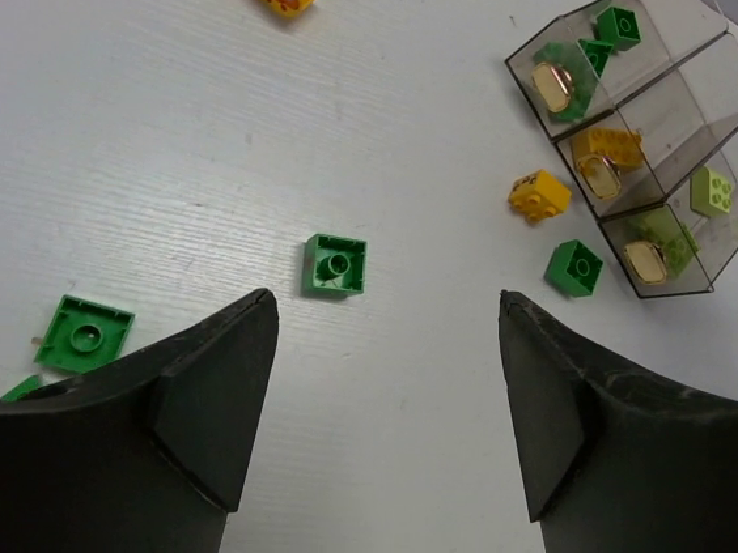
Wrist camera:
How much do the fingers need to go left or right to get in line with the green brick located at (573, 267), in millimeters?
right by 132 millimeters
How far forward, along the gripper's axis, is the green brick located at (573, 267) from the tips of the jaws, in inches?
6.0 inches
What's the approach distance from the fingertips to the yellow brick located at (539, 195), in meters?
0.184 meters
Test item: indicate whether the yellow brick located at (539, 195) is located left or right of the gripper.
right
